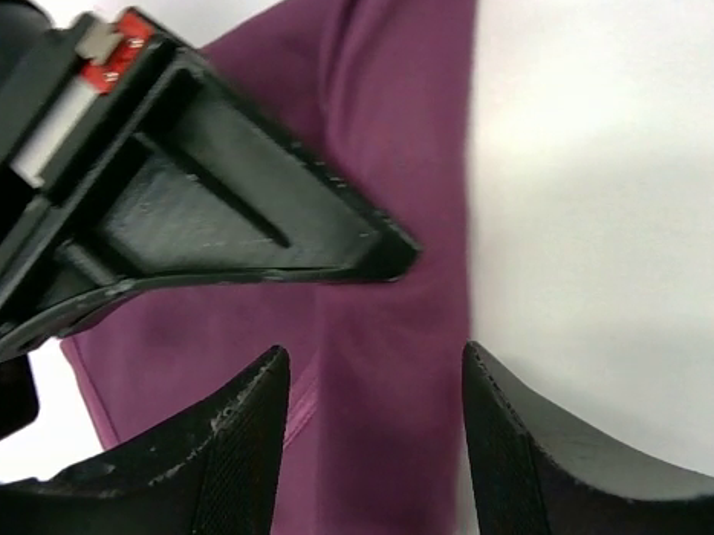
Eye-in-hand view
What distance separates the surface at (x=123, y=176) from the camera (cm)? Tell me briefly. Roughly 15.8 cm.
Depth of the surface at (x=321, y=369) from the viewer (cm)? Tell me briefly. Around 18.5 cm.
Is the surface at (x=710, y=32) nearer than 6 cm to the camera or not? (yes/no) No.
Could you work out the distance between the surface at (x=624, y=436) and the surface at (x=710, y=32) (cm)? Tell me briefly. Approximately 9.8 cm.
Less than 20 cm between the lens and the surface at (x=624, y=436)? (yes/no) Yes.
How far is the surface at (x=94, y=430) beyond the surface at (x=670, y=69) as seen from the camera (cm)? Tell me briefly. 19.5 cm behind.
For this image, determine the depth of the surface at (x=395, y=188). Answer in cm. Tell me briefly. Around 17.8 cm.
